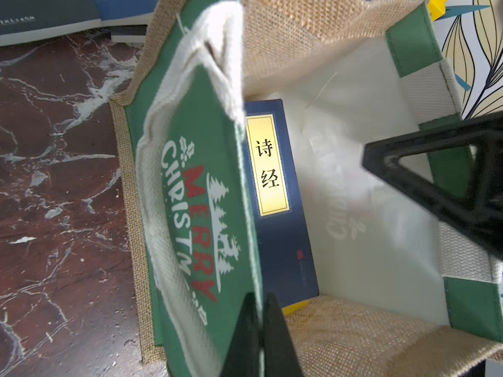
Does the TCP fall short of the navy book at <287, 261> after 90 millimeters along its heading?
yes
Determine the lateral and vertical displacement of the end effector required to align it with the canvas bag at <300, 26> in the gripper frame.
0.9 inches to the right, 3.3 inches up
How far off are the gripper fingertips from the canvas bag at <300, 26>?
5.3 inches
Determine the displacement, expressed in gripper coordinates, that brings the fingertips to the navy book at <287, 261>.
1.0 inches to the right, 4.1 inches down, 4.4 inches forward
